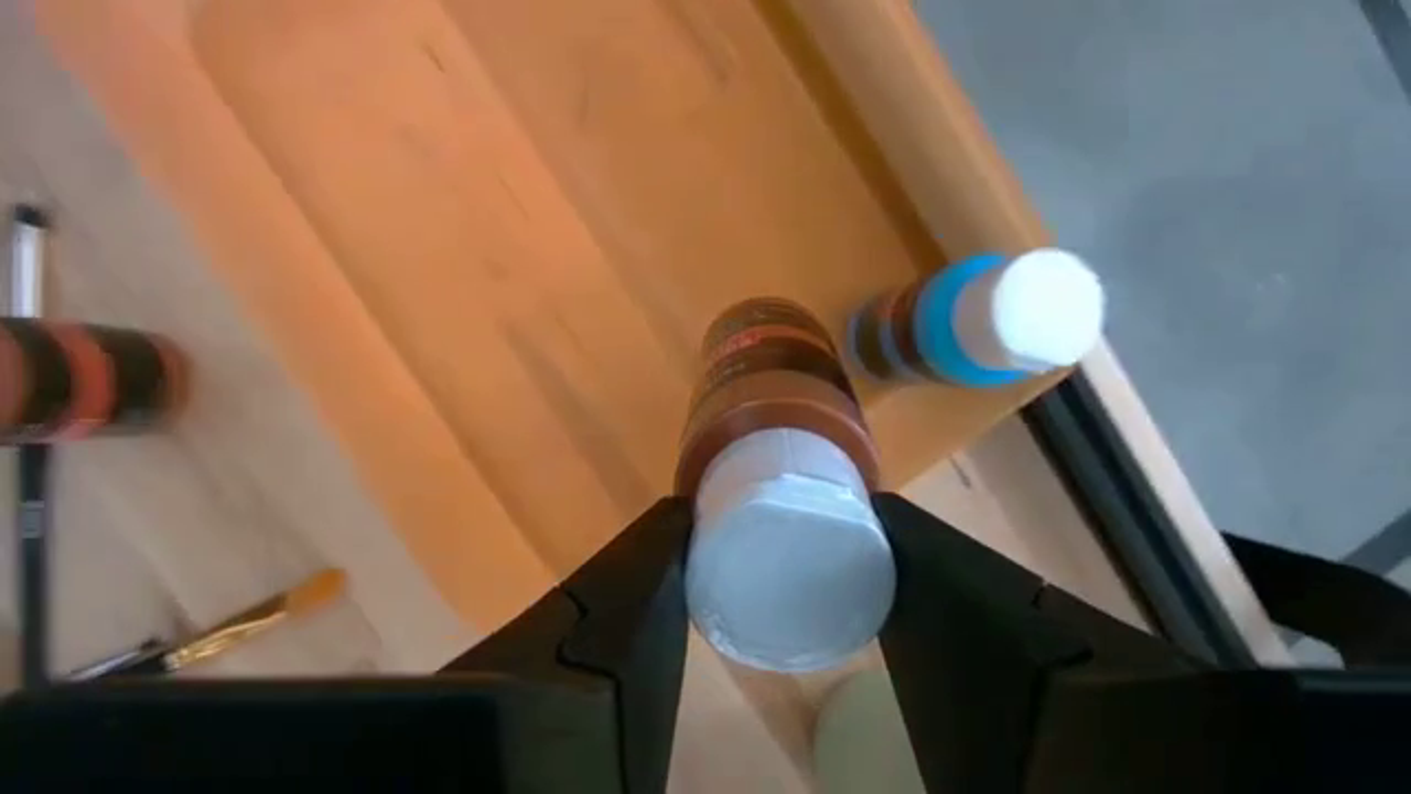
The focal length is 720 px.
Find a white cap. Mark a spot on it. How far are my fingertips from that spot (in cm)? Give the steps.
Where the fingertips would meet: pixel (790, 519), depth ≈ 10.9 cm
White cap: pixel (790, 572), depth ≈ 8.6 cm
Forward = object depth − fingertip depth = 8.6 − 10.9 = -2.3 cm
Right of the fingertips ≈ -0.2 cm
Down from the fingertips ≈ 0.3 cm
Distance = √(forward² + right² + down²) = √((-2.3)² + (-0.2)² + 0.3²) = 2.3 cm
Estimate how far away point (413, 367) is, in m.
0.235
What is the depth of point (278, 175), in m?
0.228
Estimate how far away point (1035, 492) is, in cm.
26.2
